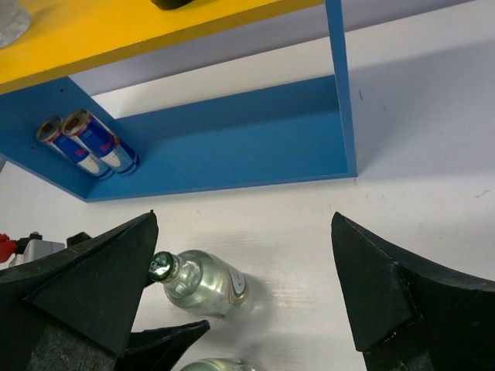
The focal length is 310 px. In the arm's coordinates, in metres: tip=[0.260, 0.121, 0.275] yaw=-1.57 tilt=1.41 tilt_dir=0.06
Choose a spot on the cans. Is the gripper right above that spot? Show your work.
Cans: at (90, 143)
Spot straight below the gripper: (329, 303)
Gap right in the picture ≈ -0.334 m
Gap up in the picture ≈ 0.239 m
Picture right, in the arm's axes = (cos(yaw), sin(yaw)) = (cos(-1.57), sin(-1.57)) = (0.001, -1.000)
Picture up, in the arm's axes = (-sin(yaw), cos(yaw)) = (1.000, 0.001)
Move = gap right × picture right + gap up × picture up = -0.334 × (0.001, -1.000) + 0.239 × (1.000, 0.001) = (0.239, 0.334) m
New position = tip + move = (0.260, 0.121) + (0.239, 0.334) = (0.499, 0.455) m
Length of the move = √(0.239² + 0.334²) = 0.411 m
Lined up (within 0.02 m)? 0.411 ≥ 0.02, so no
